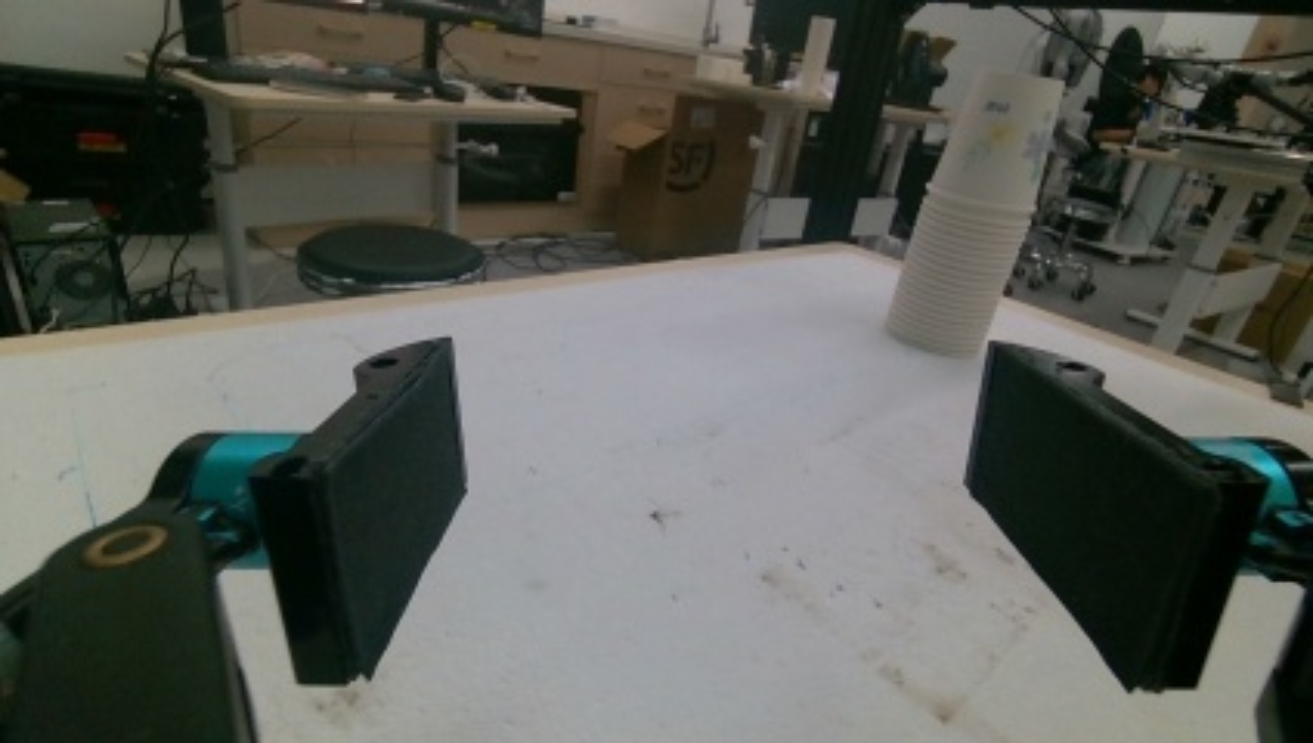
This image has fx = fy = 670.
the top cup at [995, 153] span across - 2.3 in
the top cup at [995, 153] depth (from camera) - 16.9 in
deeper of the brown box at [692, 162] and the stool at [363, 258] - the brown box
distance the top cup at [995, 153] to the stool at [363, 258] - 38.9 in
